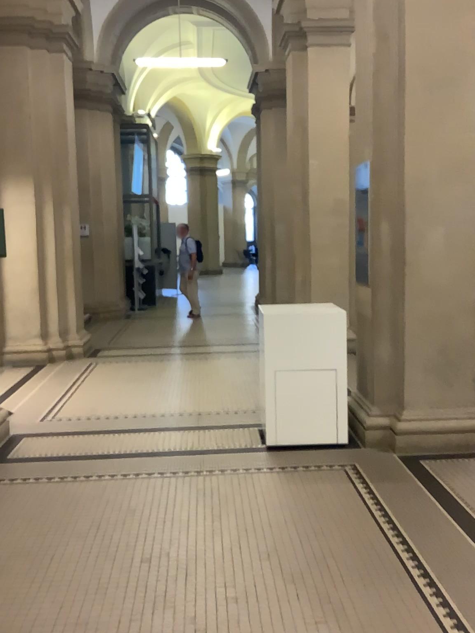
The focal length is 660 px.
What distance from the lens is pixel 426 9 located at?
14.7 feet

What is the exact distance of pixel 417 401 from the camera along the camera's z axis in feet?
15.8

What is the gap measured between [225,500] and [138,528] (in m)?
0.57

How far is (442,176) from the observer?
4.57m

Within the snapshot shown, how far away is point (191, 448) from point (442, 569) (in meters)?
2.16

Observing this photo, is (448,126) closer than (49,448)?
Yes

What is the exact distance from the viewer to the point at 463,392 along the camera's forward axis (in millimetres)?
4776

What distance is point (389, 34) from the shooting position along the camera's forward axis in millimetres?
4620

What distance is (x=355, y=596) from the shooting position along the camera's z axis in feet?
9.47

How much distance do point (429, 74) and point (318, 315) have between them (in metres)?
1.84

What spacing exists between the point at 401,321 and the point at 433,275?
40 cm

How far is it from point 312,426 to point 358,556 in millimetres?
1608

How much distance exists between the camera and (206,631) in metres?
2.67

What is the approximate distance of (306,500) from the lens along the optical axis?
3906 mm

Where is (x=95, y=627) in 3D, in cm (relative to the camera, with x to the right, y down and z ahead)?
(-56, 124, 271)

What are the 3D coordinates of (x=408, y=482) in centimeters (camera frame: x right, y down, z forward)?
(106, 103, 415)

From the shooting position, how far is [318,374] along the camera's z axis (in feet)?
15.6

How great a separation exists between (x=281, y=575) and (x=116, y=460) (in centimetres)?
185

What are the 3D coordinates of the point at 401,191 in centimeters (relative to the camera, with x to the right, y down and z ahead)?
(116, -88, 463)
